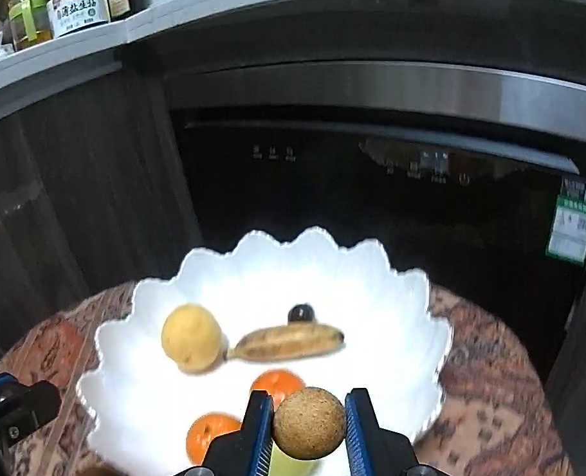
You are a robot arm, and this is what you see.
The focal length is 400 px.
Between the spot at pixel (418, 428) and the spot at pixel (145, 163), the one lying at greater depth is the spot at pixel (145, 163).
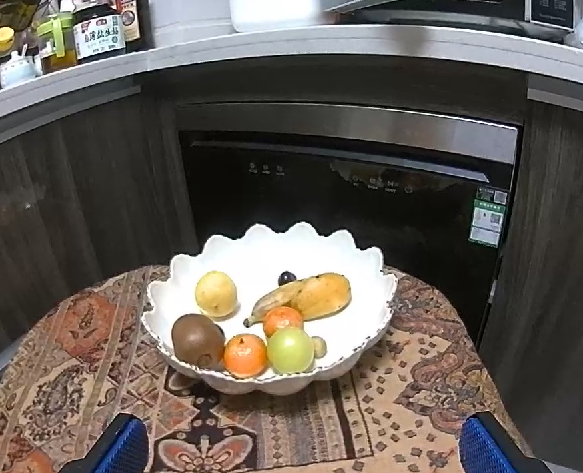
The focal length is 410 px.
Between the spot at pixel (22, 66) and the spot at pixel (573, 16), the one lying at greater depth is the spot at pixel (22, 66).
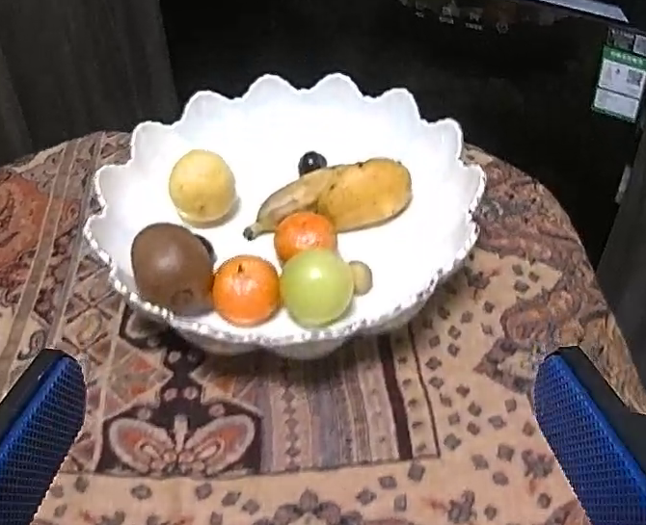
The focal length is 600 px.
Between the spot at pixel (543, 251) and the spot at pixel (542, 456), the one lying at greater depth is the spot at pixel (543, 251).
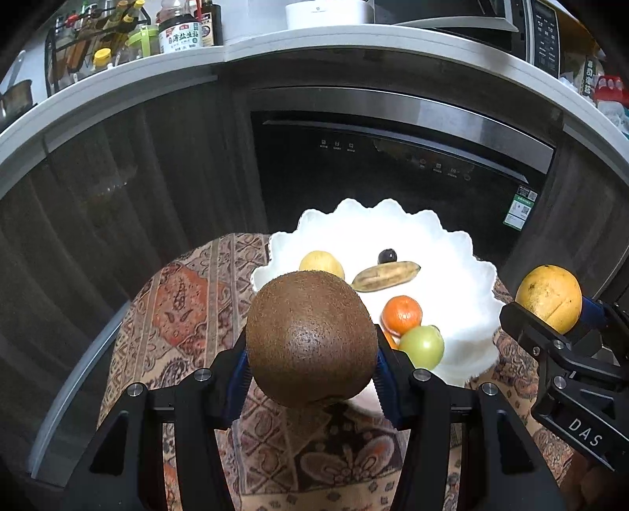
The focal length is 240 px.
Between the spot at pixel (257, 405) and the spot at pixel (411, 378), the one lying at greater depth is the spot at pixel (257, 405).
